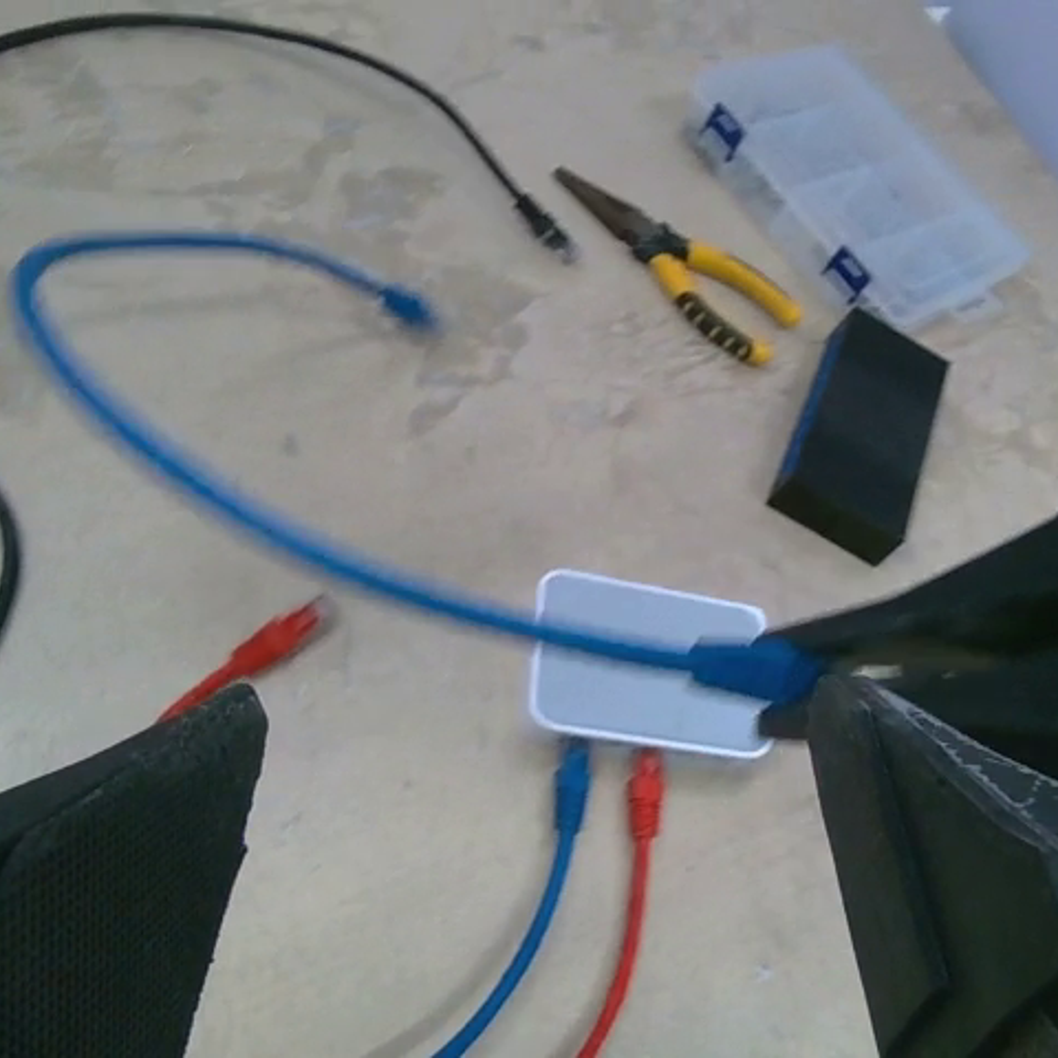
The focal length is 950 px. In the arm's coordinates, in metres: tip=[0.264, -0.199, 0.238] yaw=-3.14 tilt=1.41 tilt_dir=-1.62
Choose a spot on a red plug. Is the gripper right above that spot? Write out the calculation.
Red plug: pixel (287, 629)
Going straight down, the gripper lands at: (376, 933)
Offset right in the image ≈ -0.048 m
Offset up in the image ≈ 0.102 m
Image right, in the arm's axes = (cos(yaw), sin(yaw)) = (cos(-3.14), sin(-3.14)) = (-1.000, -0.002)
Image up, in the arm's axes = (-sin(yaw), cos(yaw)) = (0.002, -1.000)
Move = offset right × image right + offset up × image up = -0.048 × (-1.000, -0.002) + 0.102 × (0.002, -1.000) = (0.048, -0.102) m
Goal = tip + move = (0.264, -0.199) + (0.048, -0.102) = (0.312, -0.301) m
Length of the move = √(0.048² + (-0.102)²) = 0.113 m
Lined up (within 0.02 m)? 0.113 ≥ 0.02, so no
